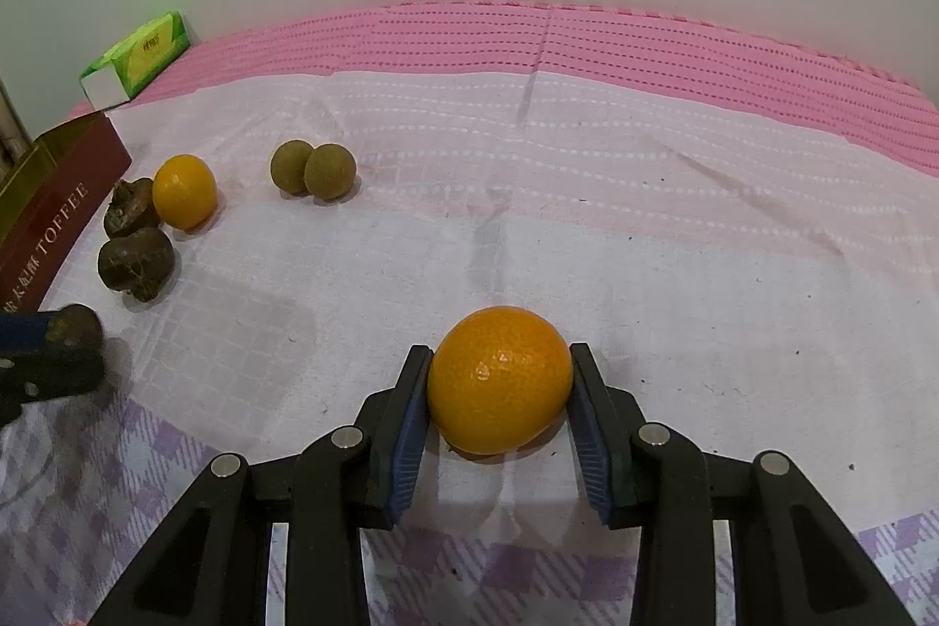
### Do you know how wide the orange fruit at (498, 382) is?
39 millimeters.

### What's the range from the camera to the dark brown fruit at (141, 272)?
131 millimeters.

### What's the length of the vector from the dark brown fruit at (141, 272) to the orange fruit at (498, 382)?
159 millimeters.

